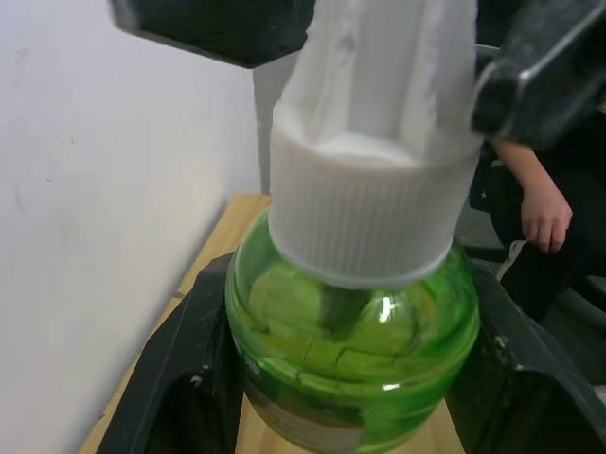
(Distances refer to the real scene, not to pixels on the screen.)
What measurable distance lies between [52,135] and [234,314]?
0.245 metres

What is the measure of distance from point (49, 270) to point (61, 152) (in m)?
0.079

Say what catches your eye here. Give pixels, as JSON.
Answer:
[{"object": "white ribbed cap", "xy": [369, 218]}, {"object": "green liquid bottle", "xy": [350, 341]}]

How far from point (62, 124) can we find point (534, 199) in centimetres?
75.1

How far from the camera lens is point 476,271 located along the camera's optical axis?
2.85 inches

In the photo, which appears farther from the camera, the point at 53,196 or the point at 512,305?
the point at 53,196

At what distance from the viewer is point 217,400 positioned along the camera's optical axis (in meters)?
0.057

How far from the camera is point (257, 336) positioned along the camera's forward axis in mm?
59

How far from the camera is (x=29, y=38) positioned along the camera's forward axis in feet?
0.728

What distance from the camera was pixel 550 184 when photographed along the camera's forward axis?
0.696 meters

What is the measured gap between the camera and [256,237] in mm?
63

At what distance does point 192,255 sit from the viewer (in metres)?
0.465

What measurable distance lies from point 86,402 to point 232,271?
302 millimetres

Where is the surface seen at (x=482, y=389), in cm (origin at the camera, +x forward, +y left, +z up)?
(6.2, -3.0, -2.7)

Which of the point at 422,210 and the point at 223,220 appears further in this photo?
the point at 223,220

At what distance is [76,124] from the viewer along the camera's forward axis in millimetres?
260

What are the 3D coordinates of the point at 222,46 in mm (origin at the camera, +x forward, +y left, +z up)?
(60, 13, 29)

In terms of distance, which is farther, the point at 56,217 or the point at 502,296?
the point at 56,217
